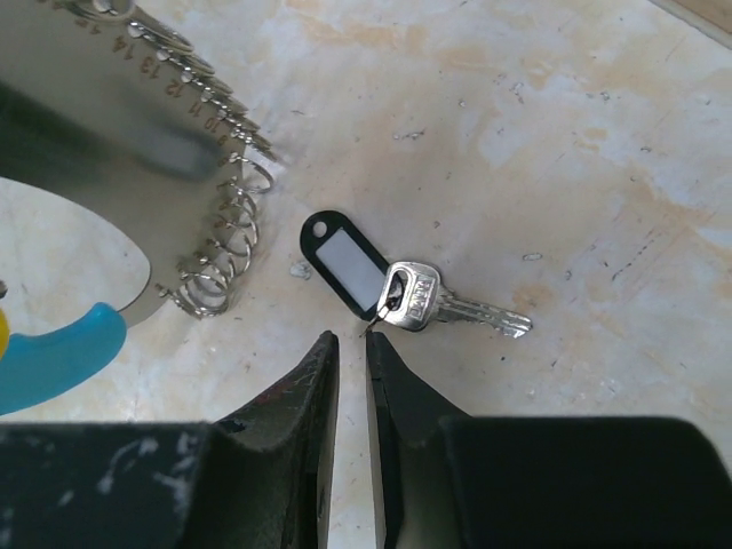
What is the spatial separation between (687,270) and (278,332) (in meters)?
0.144

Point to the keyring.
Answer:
(217,246)

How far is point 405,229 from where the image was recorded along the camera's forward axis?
6.48 inches

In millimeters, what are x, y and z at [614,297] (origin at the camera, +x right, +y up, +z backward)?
(82, -7, -147)

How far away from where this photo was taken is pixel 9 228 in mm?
213

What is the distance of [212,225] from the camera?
16.7 cm

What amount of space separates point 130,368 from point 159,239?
77 mm

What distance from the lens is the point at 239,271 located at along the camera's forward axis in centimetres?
18.2

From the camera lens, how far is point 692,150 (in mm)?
141

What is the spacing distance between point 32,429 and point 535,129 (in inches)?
6.24

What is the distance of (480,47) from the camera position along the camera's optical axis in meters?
0.157

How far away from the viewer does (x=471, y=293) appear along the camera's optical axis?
159 mm

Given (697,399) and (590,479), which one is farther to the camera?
(697,399)

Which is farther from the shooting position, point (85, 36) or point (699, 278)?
point (699, 278)

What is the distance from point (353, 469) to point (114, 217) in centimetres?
12.1

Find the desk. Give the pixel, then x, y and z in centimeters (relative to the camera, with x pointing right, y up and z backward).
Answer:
(549, 137), at (6.3, 4.8, -15.2)

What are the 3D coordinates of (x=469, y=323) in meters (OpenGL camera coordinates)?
(0.037, -0.016, -0.159)

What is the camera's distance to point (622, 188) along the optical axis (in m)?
0.146

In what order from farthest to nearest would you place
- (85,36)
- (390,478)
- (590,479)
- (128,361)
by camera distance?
(128,361) → (85,36) → (390,478) → (590,479)
